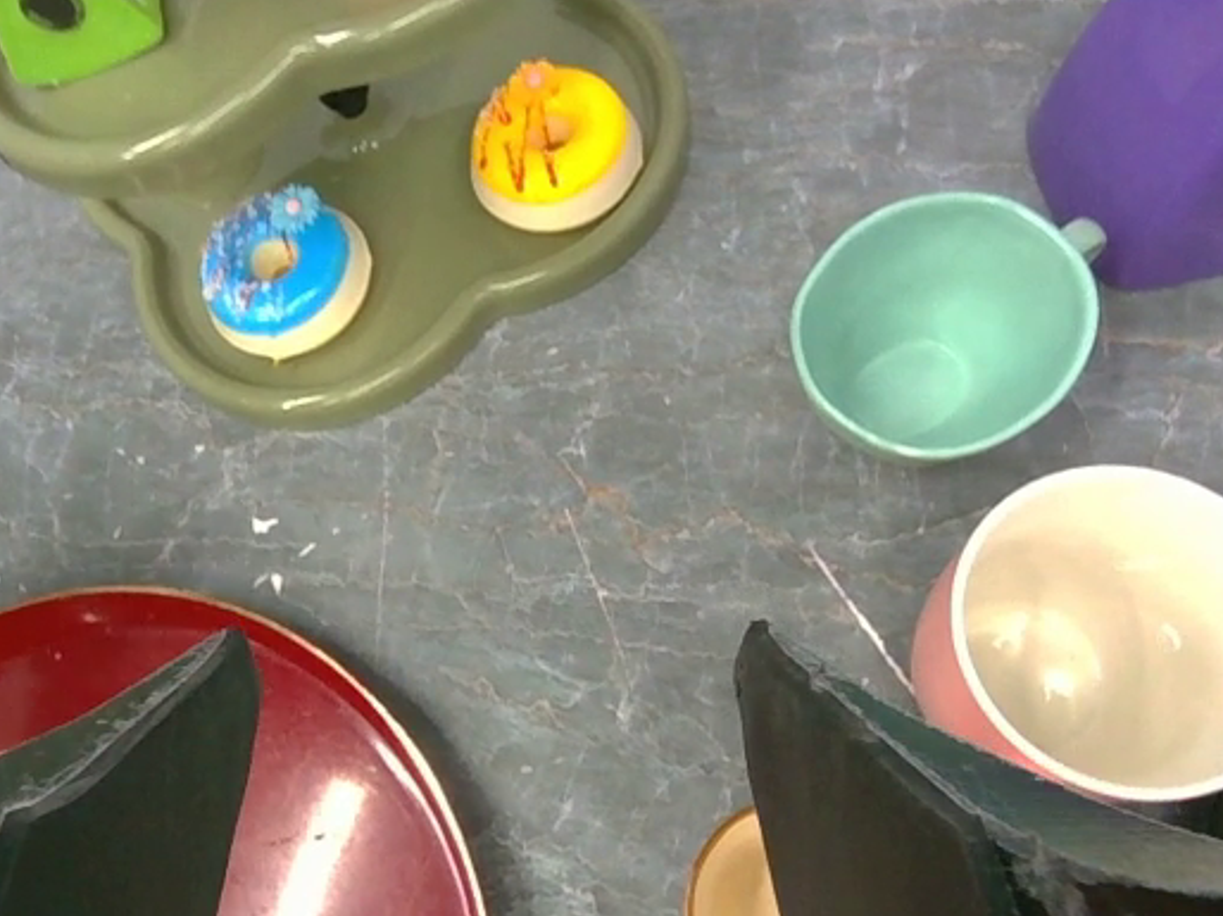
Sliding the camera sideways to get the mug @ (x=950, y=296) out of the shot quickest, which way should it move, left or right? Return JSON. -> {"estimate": "left"}
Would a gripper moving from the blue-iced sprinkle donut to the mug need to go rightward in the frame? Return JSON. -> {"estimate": "yes"}
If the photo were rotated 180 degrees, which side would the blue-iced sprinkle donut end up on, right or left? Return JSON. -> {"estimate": "right"}
